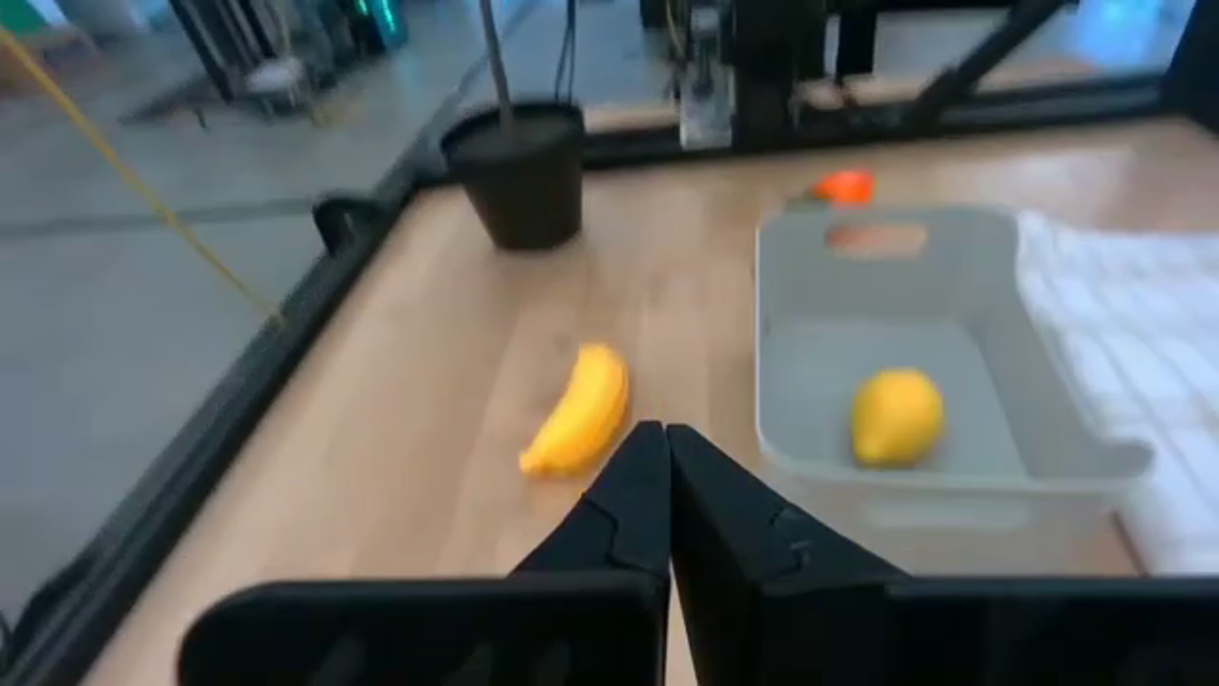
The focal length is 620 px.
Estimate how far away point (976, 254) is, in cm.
34.4
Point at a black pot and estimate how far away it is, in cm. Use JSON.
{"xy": [519, 172], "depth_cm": 47.1}
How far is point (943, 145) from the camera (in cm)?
56.1
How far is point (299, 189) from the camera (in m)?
2.76
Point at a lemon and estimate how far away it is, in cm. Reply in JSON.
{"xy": [899, 403], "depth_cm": 29.7}
